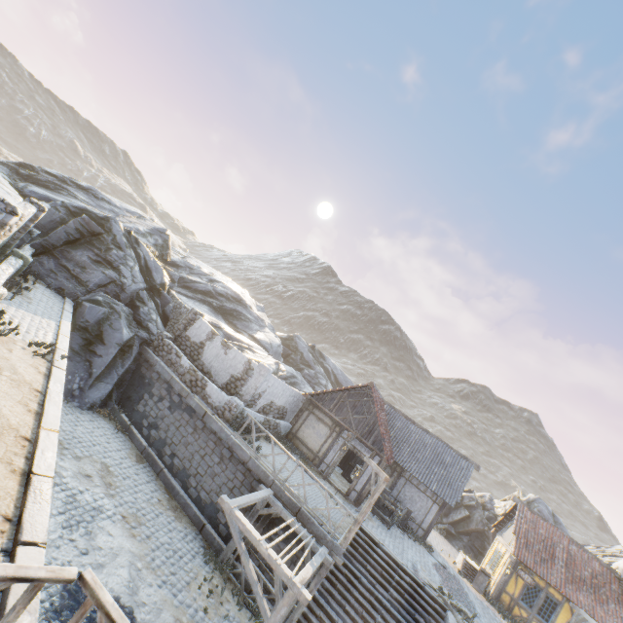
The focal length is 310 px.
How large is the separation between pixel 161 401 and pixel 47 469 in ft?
34.5

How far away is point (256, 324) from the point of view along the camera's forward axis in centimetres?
3250

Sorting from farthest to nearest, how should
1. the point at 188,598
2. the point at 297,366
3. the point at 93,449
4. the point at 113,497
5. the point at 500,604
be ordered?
the point at 297,366, the point at 500,604, the point at 93,449, the point at 113,497, the point at 188,598

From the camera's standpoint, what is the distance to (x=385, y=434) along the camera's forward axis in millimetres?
18859

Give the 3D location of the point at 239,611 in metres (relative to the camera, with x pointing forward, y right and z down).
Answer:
(10.34, -2.38, 9.97)

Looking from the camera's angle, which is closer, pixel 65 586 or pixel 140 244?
pixel 65 586

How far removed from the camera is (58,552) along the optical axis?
8.21 meters

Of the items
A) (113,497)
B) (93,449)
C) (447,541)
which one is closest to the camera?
(113,497)

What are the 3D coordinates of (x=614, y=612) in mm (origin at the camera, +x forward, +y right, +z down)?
(16844, 16396, 16291)

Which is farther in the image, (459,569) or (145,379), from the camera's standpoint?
(459,569)

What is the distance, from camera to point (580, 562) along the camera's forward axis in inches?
733

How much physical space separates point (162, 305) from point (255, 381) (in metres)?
8.50

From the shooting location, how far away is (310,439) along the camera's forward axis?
18.9 meters

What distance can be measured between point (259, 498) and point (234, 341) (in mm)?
14981

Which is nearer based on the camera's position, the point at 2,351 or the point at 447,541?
the point at 2,351

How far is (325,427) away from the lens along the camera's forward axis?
18.9 m

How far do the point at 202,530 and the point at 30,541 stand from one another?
31.4 feet

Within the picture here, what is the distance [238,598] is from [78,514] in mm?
5992

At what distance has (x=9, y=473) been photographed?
5312 millimetres

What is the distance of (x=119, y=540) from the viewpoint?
382 inches

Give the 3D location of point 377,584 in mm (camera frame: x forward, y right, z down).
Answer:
(12844, 2709, 11258)

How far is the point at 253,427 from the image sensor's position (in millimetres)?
13898

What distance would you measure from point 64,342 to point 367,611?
15.0m
